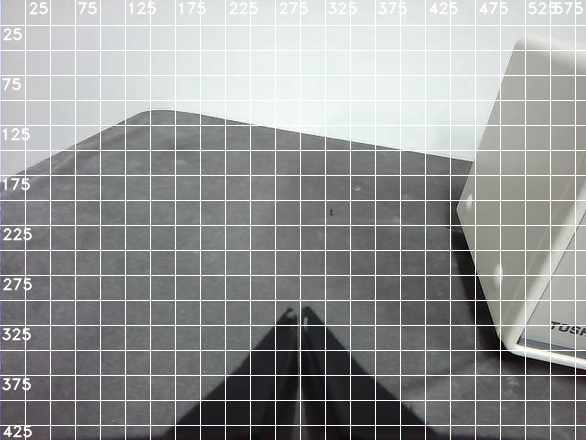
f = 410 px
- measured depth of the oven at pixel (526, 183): 286 millimetres
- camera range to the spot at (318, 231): 427 millimetres
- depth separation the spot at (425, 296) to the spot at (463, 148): 330 millimetres
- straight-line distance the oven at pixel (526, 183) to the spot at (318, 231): 200 millimetres
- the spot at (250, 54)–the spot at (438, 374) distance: 546 millimetres
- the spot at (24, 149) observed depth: 773 millimetres
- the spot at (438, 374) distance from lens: 283 millimetres
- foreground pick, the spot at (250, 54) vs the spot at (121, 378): the spot at (121, 378)
